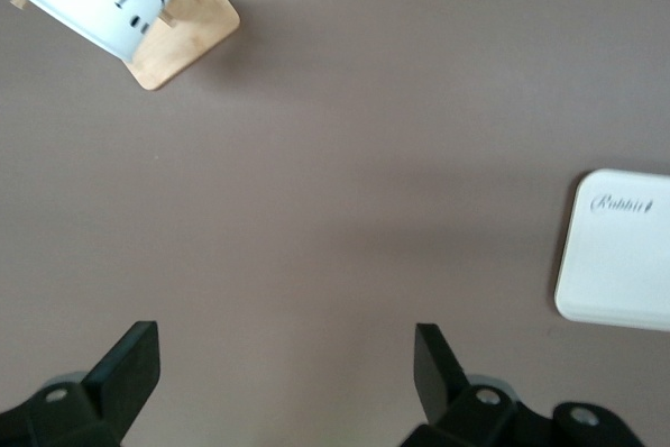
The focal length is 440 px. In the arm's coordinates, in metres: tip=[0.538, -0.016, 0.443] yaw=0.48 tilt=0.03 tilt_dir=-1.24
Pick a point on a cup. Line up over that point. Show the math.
Cup: at (110, 2)
Spot straight below the gripper: (309, 187)
Offset right in the image ≈ -0.131 m
Offset up in the image ≈ 0.173 m
Image right, in the arm's axes = (cos(yaw), sin(yaw)) = (cos(0.48), sin(0.48)) = (0.887, 0.462)
Image up, in the arm's axes = (-sin(yaw), cos(yaw)) = (-0.462, 0.887)
Move = offset right × image right + offset up × image up = -0.131 × (0.887, 0.462) + 0.173 × (-0.462, 0.887) = (-0.196, 0.093) m
Goal = tip + move = (0.538, -0.016) + (-0.196, 0.093) = (0.342, 0.077) m
Length of the move = √((-0.196)² + 0.093²) = 0.217 m
Already lined up (within 0.02 m)? 0.217 ≥ 0.02, so no
